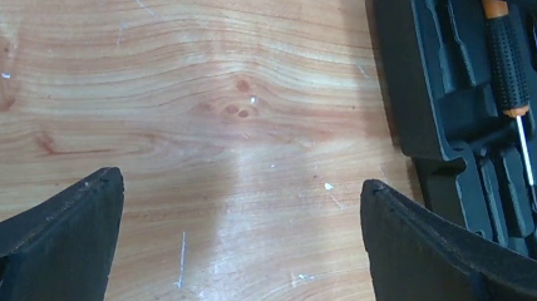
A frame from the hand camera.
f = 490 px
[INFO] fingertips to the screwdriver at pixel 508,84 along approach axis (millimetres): 80
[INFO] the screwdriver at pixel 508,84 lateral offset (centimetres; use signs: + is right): 12
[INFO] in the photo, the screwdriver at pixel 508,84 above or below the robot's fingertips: above
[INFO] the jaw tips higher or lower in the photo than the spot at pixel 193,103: lower
